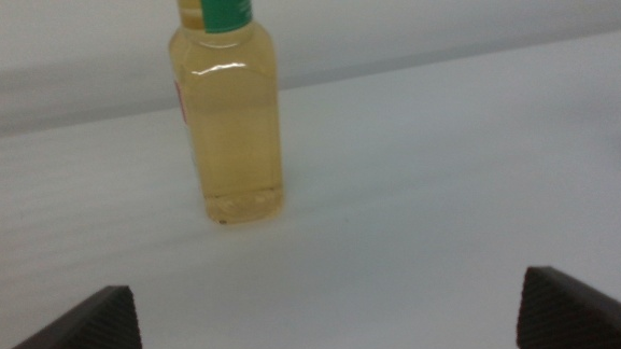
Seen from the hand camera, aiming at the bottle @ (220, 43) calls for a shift up.
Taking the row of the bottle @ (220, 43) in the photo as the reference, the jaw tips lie below it.
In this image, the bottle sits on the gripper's left.
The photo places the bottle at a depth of 0.28 metres.
